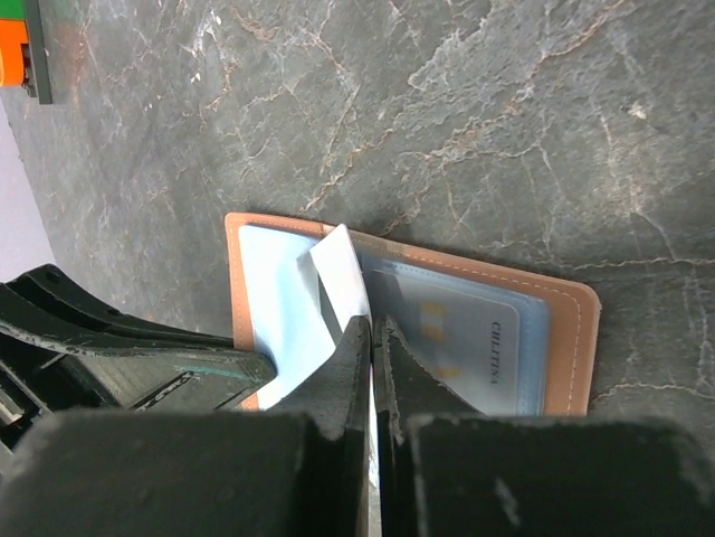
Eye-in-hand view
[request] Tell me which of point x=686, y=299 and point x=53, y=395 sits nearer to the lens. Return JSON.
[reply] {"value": "point x=686, y=299"}
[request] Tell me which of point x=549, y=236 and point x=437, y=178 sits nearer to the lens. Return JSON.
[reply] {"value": "point x=549, y=236"}
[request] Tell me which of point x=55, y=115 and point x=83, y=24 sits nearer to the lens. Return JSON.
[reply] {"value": "point x=83, y=24"}
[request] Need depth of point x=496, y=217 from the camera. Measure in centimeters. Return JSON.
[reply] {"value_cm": 12.6}
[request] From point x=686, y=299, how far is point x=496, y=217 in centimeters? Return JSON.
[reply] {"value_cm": 4.7}
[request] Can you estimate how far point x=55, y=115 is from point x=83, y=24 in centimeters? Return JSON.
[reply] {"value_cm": 13.3}
